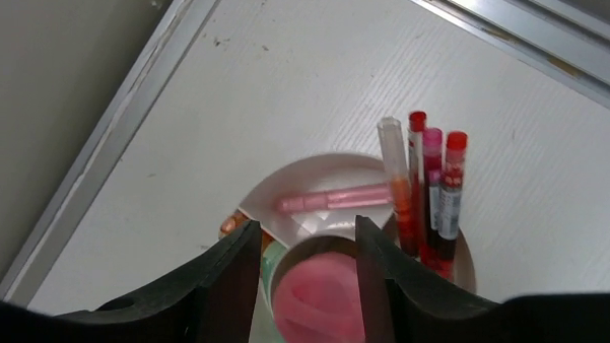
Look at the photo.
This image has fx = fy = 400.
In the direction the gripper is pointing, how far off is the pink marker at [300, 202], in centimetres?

The pink marker at [300, 202] is 6.5 centimetres ahead.

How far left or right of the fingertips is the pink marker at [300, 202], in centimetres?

0.7 centimetres to the left.

